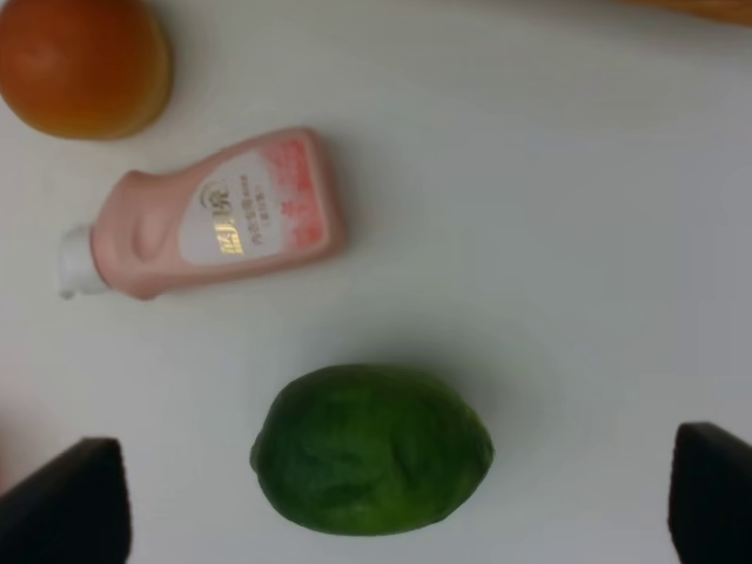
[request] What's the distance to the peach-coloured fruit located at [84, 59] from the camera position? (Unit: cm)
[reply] 26.8 cm.
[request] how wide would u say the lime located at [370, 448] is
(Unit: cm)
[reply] 6.0 cm.
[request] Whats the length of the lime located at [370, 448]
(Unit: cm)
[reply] 8.8 cm.
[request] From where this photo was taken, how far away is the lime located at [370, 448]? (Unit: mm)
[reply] 242 mm.
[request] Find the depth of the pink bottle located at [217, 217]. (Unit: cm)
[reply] 27.8 cm.
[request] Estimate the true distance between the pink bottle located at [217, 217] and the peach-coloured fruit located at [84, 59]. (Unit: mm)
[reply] 75 mm.
